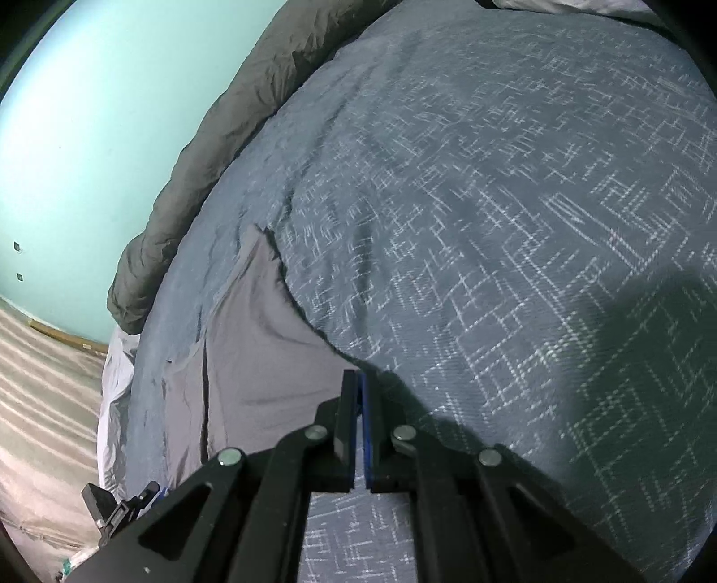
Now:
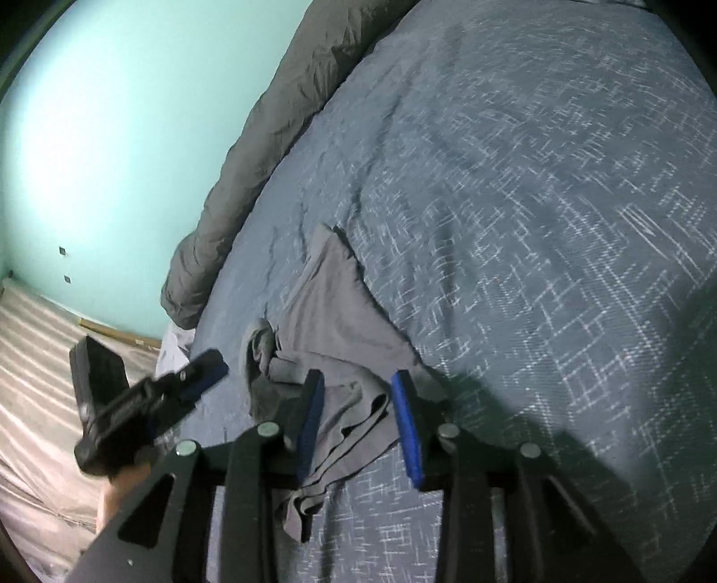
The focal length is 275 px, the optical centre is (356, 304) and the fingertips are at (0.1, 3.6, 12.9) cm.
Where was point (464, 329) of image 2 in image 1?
[376, 328]
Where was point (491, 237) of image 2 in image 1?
[407, 234]
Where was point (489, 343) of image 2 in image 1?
[399, 341]
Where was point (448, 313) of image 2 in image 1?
[361, 312]
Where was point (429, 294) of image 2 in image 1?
[344, 293]
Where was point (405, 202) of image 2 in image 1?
[332, 203]
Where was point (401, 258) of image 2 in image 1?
[321, 257]
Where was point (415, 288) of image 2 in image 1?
[332, 287]
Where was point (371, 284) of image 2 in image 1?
[291, 284]
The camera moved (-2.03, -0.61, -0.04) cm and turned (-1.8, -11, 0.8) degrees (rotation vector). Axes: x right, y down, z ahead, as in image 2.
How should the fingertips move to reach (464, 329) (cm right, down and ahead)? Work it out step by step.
Match in image 1: (376, 328)
Lens distortion: too large to triangulate
Depth by eye ≈ 13.2 cm
Right of the camera ≈ 5.5 cm
Down from the camera ≈ 1.3 cm
From the fingertips = (right, down, depth) − fingertips = (5.5, 1.3, 13.2) − (0.1, 3.6, 12.9) = (5.4, -2.3, 0.3) cm
If I closed now, would that point be between the fingertips? no
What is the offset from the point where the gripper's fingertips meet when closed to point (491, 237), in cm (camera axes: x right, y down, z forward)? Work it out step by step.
Match in image 1: (407, 234)
Lens distortion: too large to triangulate
Depth by eye ≈ 13.3 cm
Right of the camera ≈ 7.3 cm
Down from the camera ≈ -3.6 cm
From the fingertips = (right, down, depth) − fingertips = (7.3, -3.6, 13.3) − (0.1, 3.6, 12.9) = (7.2, -7.2, 0.4) cm
If I closed now, would that point be between the fingertips? no
